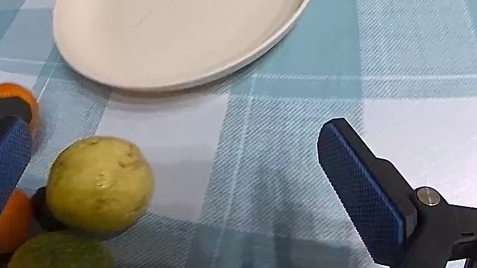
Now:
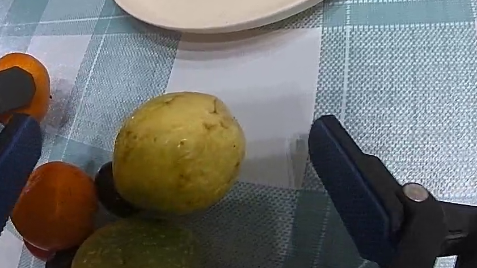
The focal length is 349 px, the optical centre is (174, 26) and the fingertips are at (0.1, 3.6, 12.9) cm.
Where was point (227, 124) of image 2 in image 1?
[138, 165]
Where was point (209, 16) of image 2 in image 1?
[137, 76]
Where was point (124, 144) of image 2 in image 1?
[56, 172]
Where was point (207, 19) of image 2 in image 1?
[135, 78]
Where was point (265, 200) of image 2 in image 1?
[169, 229]
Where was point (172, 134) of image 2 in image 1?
[94, 167]
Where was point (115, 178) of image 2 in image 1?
[47, 199]
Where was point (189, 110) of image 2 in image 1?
[110, 151]
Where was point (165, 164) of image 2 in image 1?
[87, 190]
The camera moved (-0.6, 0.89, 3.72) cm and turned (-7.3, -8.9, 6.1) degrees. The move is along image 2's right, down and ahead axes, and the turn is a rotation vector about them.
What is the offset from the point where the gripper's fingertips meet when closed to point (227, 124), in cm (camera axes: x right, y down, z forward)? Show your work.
Match in image 1: (138, 165)
Lens distortion: too large to triangulate
Depth by eye ≈ 12.5 cm
Right of the camera = (x − centre x) × depth ÷ focal length = (227 − 174) × 12.5 ÷ 349 = 1.9 cm
Down from the camera = (y − centre y) × depth ÷ focal length = (124 − 26) × 12.5 ÷ 349 = 3.5 cm
From the fingertips = (right, down, depth) − fingertips = (1.9, 3.5, 12.5) − (0.1, 3.6, 12.9) = (1.8, -0.1, -0.4) cm
Would the fingertips close on that exact spot? yes
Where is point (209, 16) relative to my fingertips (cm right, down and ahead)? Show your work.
Match in image 1: (137, 76)
Lens distortion: small
Without the rotation = (137, 76) rotated by (7.3, 8.9, -6.1) degrees = (195, 32)
Shift in y = 32 − 16 = 16 px
Pixels from centre = 32 − 26 = 6 px
Depth = (focal length × move down − pixels from centre × move ahead) ÷ shift = (349 × 0.89 − 6 × 3.72) ÷ 16 = (310.61 − 22.32) ÷ 16 = 288.29 ÷ 16 = 18.0 cm
Right of the camera = (x − centre x) × depth ÷ focal length = (209 − 174) × 18.0 ÷ 349 = 1.8 cm
Down from the camera = (y − centre y) × depth ÷ focal length = (16 − 26) × 18.0 ÷ 349 = -0.5 cm
From the fingertips = (right, down, depth) − fingertips = (1.8, -0.5, 18.0) − (0.1, 3.6, 12.9) = (1.7, -4.1, 5.1) cm
Would the fingertips close on that exact spot? no
